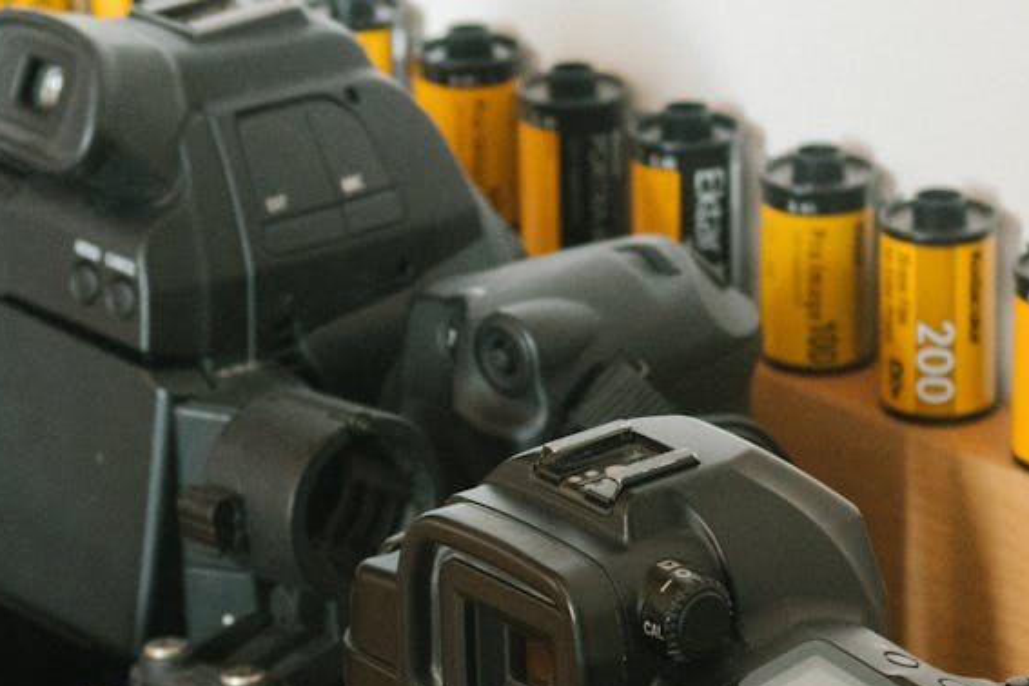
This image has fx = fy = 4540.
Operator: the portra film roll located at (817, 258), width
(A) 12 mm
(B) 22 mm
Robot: (B) 22 mm
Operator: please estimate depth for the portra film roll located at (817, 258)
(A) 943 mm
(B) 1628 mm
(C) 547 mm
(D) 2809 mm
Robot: (A) 943 mm
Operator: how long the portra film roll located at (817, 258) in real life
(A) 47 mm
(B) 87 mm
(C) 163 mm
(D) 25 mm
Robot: (A) 47 mm
